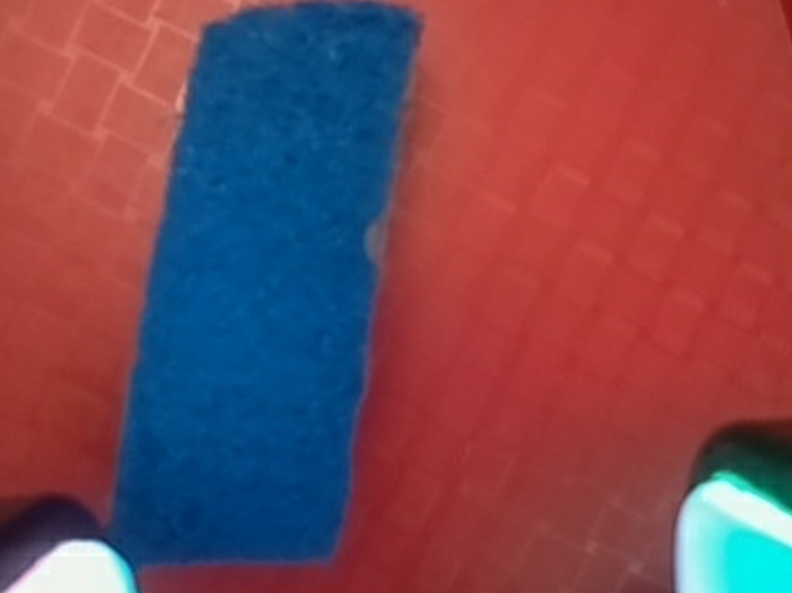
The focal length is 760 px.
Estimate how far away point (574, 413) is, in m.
0.111
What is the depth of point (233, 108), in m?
0.087
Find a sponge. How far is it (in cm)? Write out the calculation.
Location: (261, 286)
Opposite edges: (221, 560), (307, 4)
Span in the image = √((307 − 221)² + (560 − 4)²) = 563 px
Real span ≈ 6.7 cm
Depth = focal length × real span / span in the image = 760 × 6.7 / 563 = 9.0 cm
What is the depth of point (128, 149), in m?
0.100
